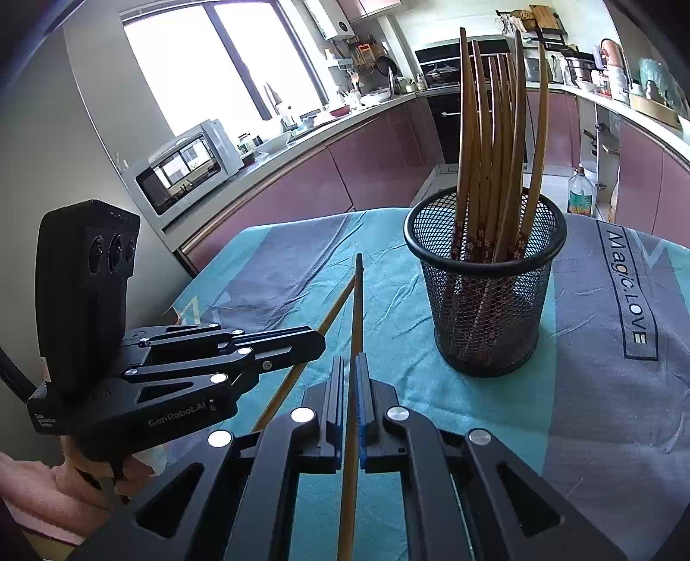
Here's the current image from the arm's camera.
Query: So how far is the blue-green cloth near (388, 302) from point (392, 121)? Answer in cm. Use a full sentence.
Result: The straight-line distance between the blue-green cloth near (388, 302) and point (392, 121) is 172.8cm.
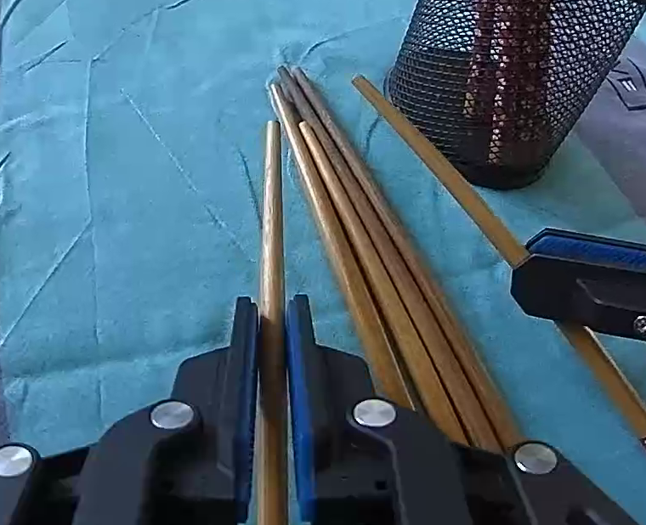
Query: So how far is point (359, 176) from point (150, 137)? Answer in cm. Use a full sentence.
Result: The straight-line distance between point (359, 176) and point (150, 137) is 7.3cm.
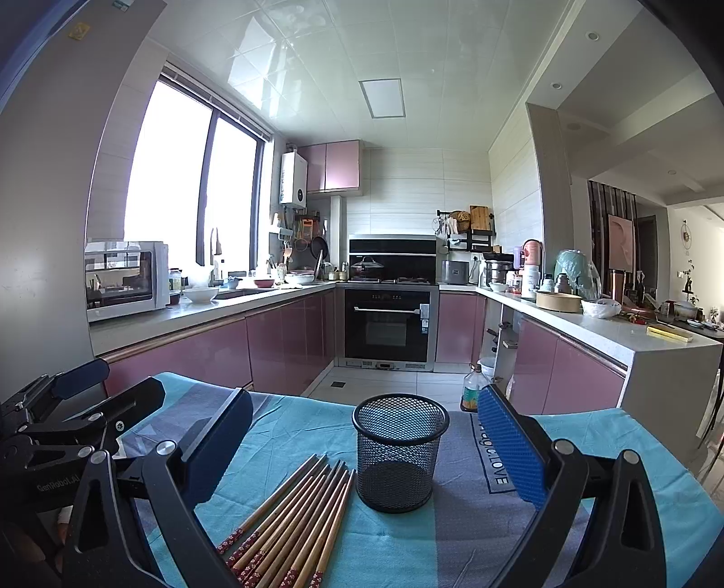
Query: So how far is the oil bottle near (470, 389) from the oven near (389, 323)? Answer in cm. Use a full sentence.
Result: The straight-line distance between the oil bottle near (470, 389) and the oven near (389, 323) is 103.7cm.
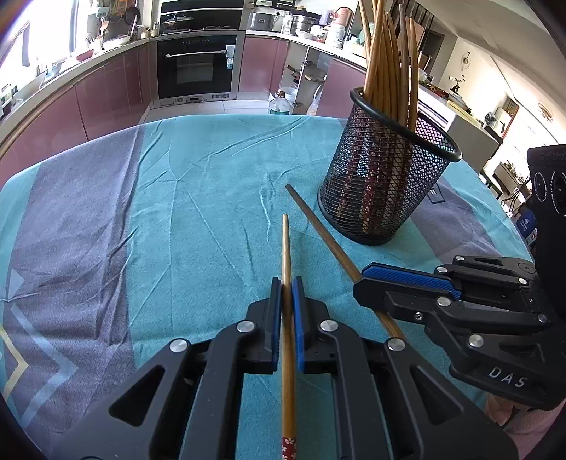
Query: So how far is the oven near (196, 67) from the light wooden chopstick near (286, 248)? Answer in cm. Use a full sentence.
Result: The straight-line distance between the oven near (196, 67) and the light wooden chopstick near (286, 248) is 226.8cm.
